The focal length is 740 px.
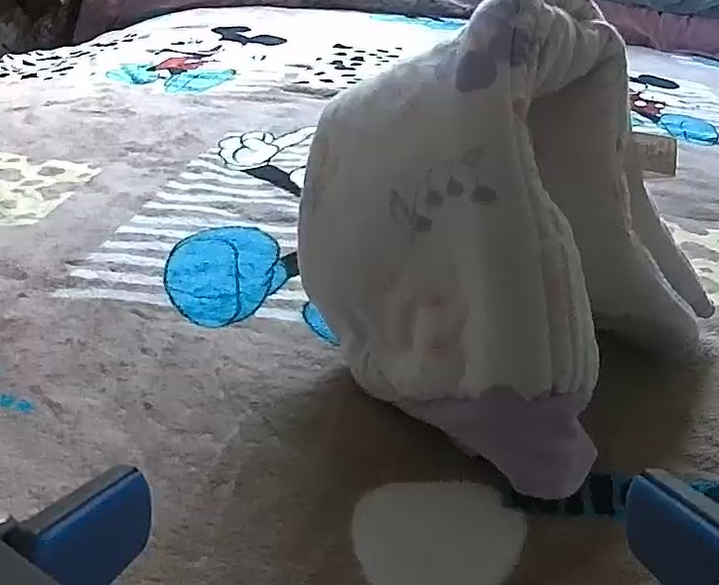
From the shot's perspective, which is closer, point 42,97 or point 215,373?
point 215,373

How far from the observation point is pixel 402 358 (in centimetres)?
32.7

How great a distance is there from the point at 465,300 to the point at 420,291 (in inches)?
1.03

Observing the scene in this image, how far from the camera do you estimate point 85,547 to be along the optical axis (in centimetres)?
10.9

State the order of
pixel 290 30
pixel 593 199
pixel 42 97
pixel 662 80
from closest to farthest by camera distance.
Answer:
1. pixel 593 199
2. pixel 42 97
3. pixel 662 80
4. pixel 290 30

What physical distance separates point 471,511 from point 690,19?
4.065 feet

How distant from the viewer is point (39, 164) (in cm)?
62.3

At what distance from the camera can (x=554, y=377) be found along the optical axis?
11.04 inches

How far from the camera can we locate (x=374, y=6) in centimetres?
128.6

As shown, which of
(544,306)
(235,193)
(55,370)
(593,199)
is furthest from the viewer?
(235,193)

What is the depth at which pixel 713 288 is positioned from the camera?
46.4cm

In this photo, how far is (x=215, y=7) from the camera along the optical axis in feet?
4.311

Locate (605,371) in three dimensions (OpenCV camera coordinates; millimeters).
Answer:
(130, 42, 377)

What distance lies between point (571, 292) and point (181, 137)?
49.0 centimetres

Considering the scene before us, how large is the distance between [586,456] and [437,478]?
0.213 feet

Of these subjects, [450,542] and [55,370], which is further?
[55,370]

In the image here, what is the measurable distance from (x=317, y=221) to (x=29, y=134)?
18.57 inches

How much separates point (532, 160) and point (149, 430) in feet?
0.671

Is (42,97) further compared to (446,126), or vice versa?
(42,97)

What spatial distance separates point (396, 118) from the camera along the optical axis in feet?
1.053

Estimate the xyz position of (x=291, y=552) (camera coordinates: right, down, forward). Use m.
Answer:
(-0.027, 0.100, 0.273)

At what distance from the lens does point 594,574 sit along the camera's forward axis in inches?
10.45

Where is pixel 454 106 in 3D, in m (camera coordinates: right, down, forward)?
(0.038, -0.075, 0.290)
